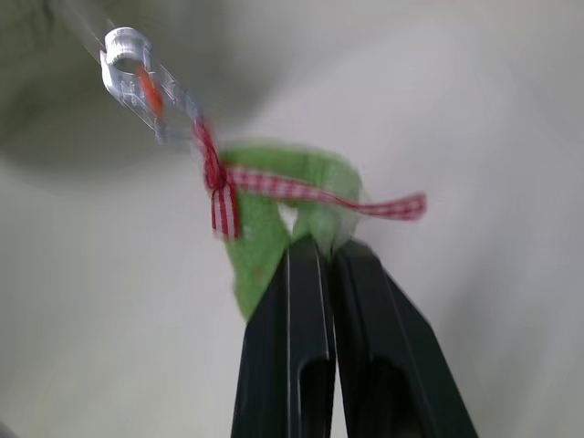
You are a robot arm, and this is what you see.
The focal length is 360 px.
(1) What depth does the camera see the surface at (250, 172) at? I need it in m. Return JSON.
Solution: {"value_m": 0.110}
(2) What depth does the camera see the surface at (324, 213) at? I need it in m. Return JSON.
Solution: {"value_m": 0.096}
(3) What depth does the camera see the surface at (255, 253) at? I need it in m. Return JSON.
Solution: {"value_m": 0.107}
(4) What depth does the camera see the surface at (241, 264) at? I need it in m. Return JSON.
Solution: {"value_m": 0.109}
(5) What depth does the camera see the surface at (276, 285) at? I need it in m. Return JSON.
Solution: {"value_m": 0.071}
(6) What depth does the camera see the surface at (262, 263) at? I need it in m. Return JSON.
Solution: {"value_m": 0.106}
